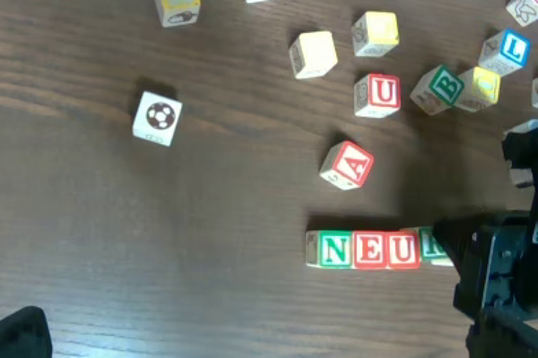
Q1. If I want the fingers aimed exactly at the yellow-faced cube at column 312, row 51, how do I shift them without going forward in meters? Answer in a sentence.
A1. The end effector points straight at the yellow-faced cube at column 312, row 51 after shifting 0.048 meters right and 0.001 meters up.

Q2. Sideways, where's the red-faced cube at column 376, row 91 compared to the fingertips in meters? Answer in a sentence.
A2. The left/right displacement of the red-faced cube at column 376, row 91 relative to the tool tip is 0.105 meters right.

Q3. In the approach direction, what's the distance between the fingertips and the red-faced cube at column 376, row 91 in meters? Answer in a sentence.
A3. Counting only the direction the gripper points, the red-faced cube at column 376, row 91 is ahead of the jaw tips by 0.311 meters.

Q4. How far ahead of the fingertips is the yellow-faced cube at column 312, row 51, measured along the gripper's pointing direction in meters? Answer in a sentence.
A4. The fingertips would draw level with the yellow-faced cube at column 312, row 51 after a forward move of 0.315 meters.

